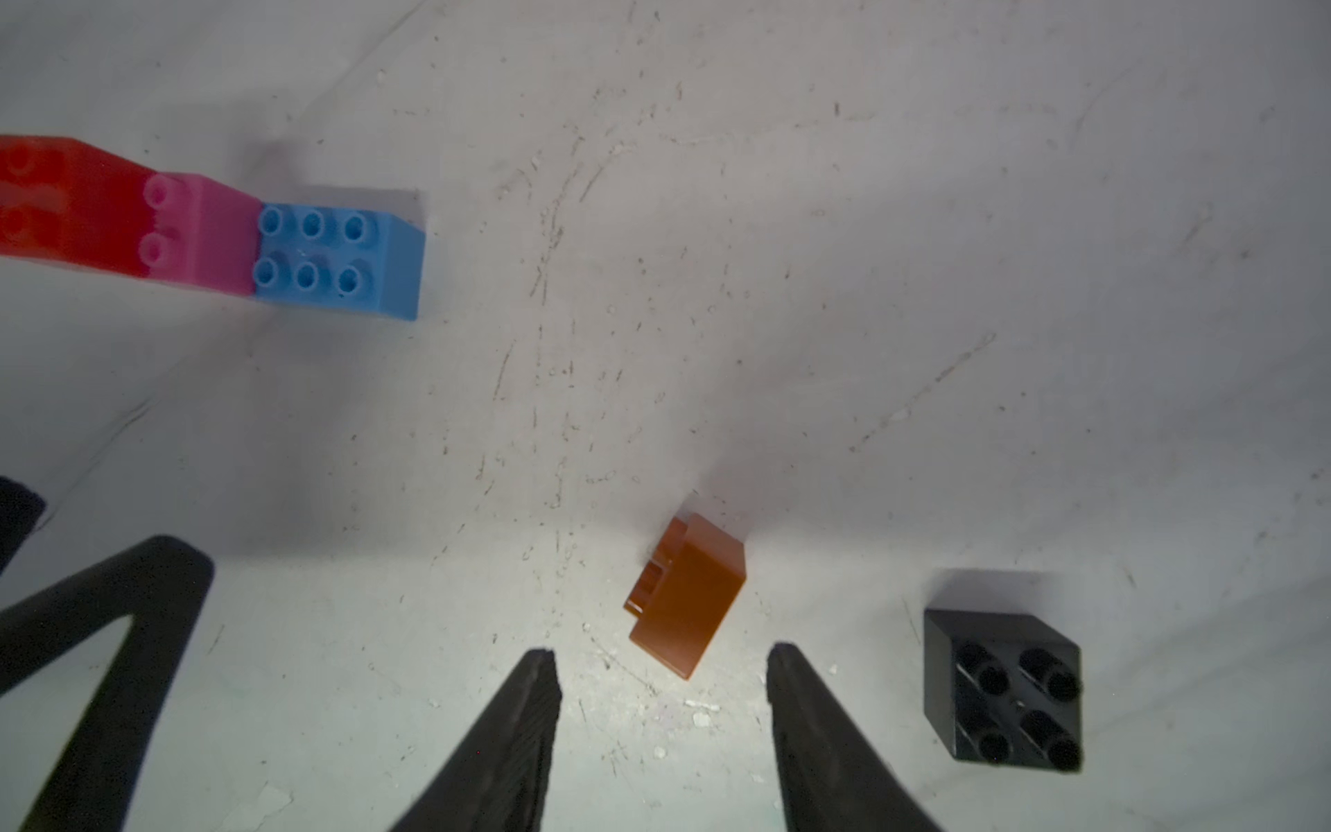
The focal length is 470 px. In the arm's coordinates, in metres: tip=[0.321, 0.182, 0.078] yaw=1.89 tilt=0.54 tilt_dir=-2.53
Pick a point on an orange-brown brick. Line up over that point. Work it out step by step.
Orange-brown brick: pixel (688, 594)
Spot straight below the gripper: (679, 613)
Gap right in the image: about 0.002 m
Gap up in the image: about 0.005 m
Image right, in the arm's axes = (cos(yaw), sin(yaw)) = (cos(1.89), sin(1.89)) = (-0.314, 0.949)
Image up, in the arm's axes = (-sin(yaw), cos(yaw)) = (-0.949, -0.314)
Move = gap right * image right + gap up * image up = 0.002 * (-0.314, 0.949) + 0.005 * (-0.949, -0.314) = (-0.005, 0.000) m
New position = tip + move = (0.321, 0.182) + (-0.005, 0.000) = (0.316, 0.182) m
Length of the move = sqrt((-0.005)^2 + 0.000^2) = 0.005 m
Already lined up (within 0.02 m)? 0.005 < 0.02, so yes
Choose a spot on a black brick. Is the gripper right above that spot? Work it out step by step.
Black brick: pixel (1004, 688)
Spot straight below the gripper: (679, 613)
Gap right in the image: about 0.084 m
Gap up in the image: about -0.016 m
Image right, in the arm's axes = (cos(yaw), sin(yaw)) = (cos(1.89), sin(1.89)) = (-0.314, 0.949)
Image up, in the arm's axes = (-sin(yaw), cos(yaw)) = (-0.949, -0.314)
Move = gap right * image right + gap up * image up = 0.084 * (-0.314, 0.949) + (-0.016) * (-0.949, -0.314) = (-0.011, 0.085) m
New position = tip + move = (0.321, 0.182) + (-0.011, 0.085) = (0.310, 0.267) m
Length of the move = sqrt((-0.011)^2 + 0.085^2) = 0.086 m
Lined up (within 0.02 m)? 0.086 >= 0.02, so no
